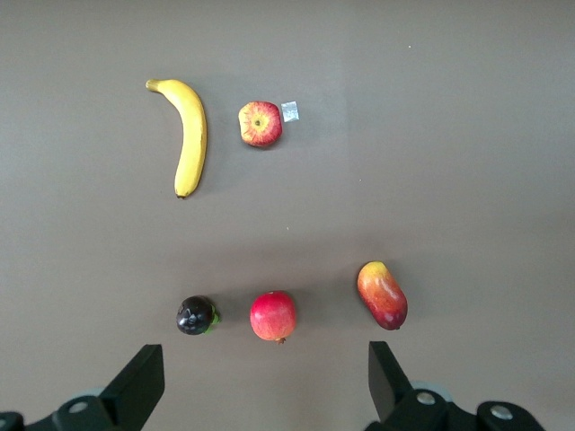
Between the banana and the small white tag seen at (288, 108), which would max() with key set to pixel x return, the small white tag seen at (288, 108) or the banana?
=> the small white tag
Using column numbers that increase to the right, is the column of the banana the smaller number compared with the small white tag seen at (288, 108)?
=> yes
